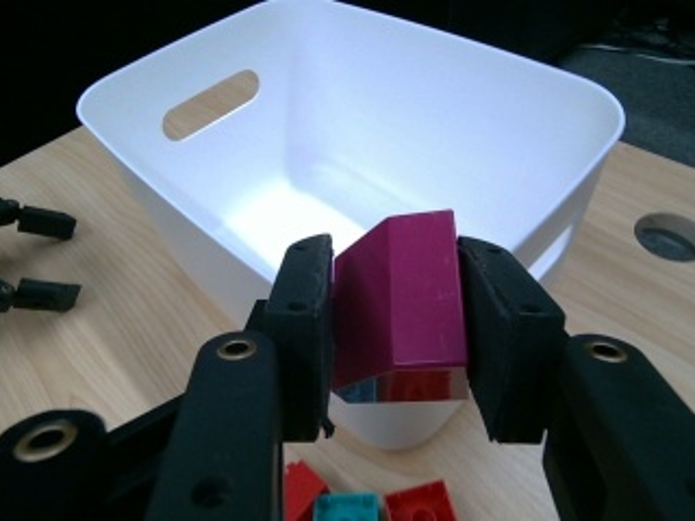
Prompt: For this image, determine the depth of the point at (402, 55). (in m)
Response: Estimated at 0.301 m.

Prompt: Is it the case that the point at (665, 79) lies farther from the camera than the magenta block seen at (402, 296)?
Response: yes

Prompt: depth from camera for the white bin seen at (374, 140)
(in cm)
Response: The depth is 37.3 cm.

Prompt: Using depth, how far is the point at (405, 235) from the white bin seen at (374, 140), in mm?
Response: ~294 mm

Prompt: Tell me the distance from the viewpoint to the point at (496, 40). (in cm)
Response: About 147.6 cm from the camera.

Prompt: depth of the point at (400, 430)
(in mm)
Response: Roughly 229 mm from the viewpoint.

